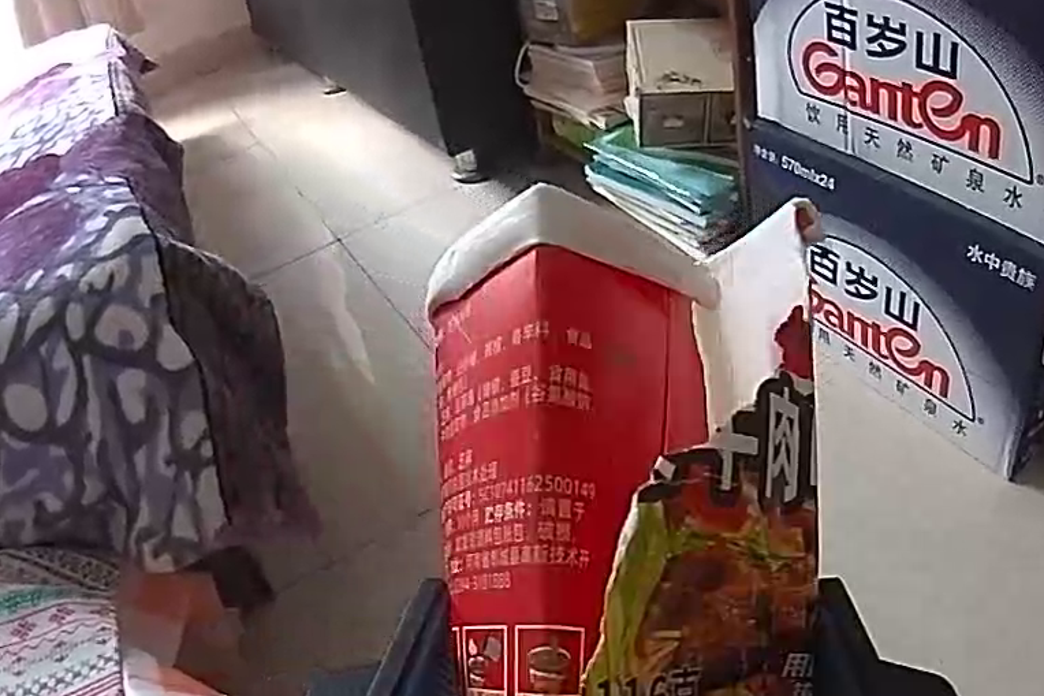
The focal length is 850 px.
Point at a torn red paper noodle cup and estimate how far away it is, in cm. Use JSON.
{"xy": [625, 393], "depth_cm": 10.2}
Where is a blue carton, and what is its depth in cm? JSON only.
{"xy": [981, 66], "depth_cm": 55.5}
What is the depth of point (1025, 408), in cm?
66.6
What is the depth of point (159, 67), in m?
2.003
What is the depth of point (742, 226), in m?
0.922
